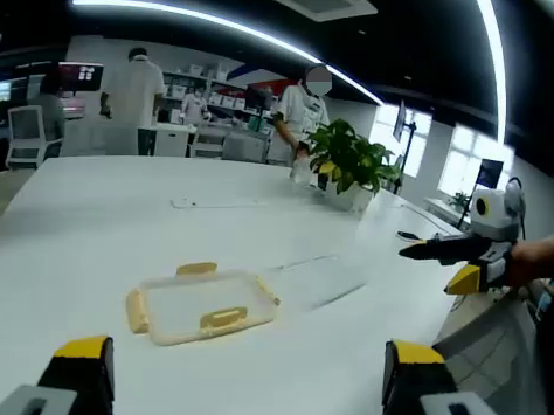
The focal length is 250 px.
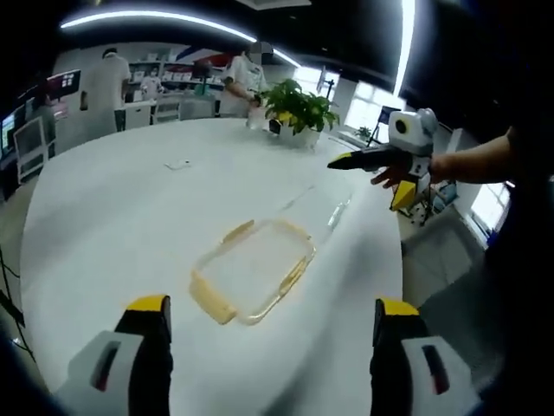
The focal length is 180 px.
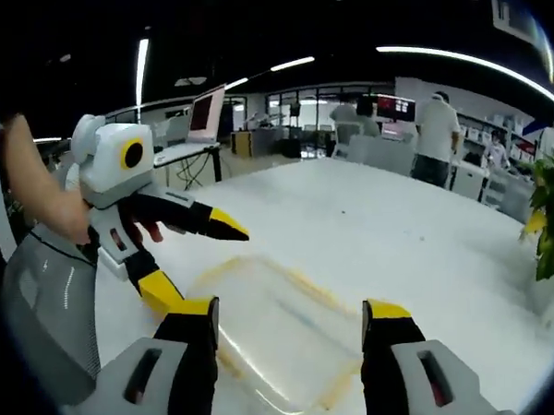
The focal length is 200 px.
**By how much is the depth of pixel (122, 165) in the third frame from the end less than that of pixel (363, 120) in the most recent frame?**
1225 mm

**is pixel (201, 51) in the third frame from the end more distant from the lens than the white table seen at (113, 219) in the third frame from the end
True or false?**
True

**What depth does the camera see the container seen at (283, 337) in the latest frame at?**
195 mm

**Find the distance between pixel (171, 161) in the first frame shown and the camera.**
1002 mm

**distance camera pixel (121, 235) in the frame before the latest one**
210 mm

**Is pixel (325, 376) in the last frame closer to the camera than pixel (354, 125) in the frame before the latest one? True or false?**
True

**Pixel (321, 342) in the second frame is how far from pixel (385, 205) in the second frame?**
567 mm

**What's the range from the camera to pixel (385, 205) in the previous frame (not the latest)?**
577 mm

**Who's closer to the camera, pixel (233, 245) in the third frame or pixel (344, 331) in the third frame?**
Pixel (344, 331) in the third frame

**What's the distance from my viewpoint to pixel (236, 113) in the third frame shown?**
5853 mm

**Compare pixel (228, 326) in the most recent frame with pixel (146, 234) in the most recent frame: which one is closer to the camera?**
Pixel (228, 326) in the most recent frame

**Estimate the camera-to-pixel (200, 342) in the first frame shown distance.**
239 mm

